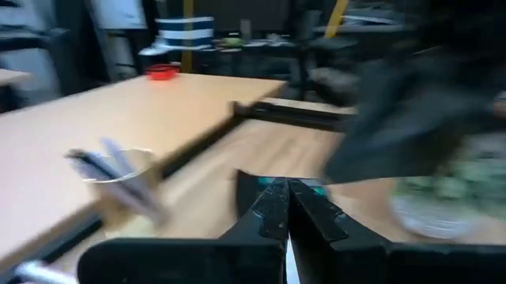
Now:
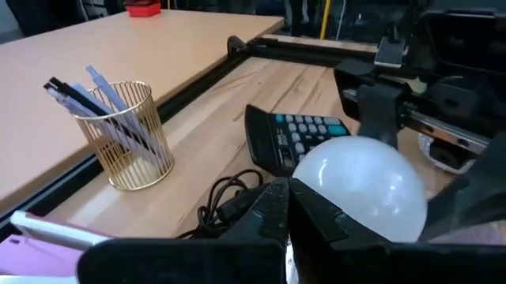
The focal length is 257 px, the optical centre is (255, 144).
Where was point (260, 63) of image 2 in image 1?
[257, 125]
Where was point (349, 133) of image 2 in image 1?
[329, 195]
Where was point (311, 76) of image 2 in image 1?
[302, 139]
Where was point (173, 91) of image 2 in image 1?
[177, 150]
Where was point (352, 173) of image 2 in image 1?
hidden
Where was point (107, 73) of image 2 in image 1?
[122, 132]
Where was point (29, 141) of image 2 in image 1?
[45, 195]
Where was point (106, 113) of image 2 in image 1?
[113, 175]
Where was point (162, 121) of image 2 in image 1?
[163, 179]
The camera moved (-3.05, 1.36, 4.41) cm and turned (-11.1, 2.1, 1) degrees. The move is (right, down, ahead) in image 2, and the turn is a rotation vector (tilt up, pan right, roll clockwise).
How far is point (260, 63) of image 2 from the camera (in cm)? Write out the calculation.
In image 1: (257, 125)
Lens distortion: small
Without the rotation = (257, 125) rotated by (11.1, -2.1, -1) degrees = (247, 74)
Parallax in x = 247 - 260 = -13 px
Pixels from centre = 247 - 255 = -8 px
Depth = (focal length * move right - pixels from centre * move ahead) / parallax = (257 * (-3.05) - (-8) * 4.41) / (-13) = (-783.85 - (-35.28)) / (-13) = -748.57 / (-13) = 57.6 cm
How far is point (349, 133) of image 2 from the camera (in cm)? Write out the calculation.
In image 1: (329, 195)
Lens distortion: small
Without the rotation = (329, 195) rotated by (11.1, -2.1, -1) degrees = (318, 143)
Parallax in x = 318 - 349 = -31 px
Pixels from centre = 318 - 255 = 63 px
Depth = (focal length * move right - pixels from centre * move ahead) / parallax = (257 * (-3.05) - 63 * 4.41) / (-31) = (-783.85 - 277.83) / (-31) = -1061.68 / (-31) = 34.2 cm
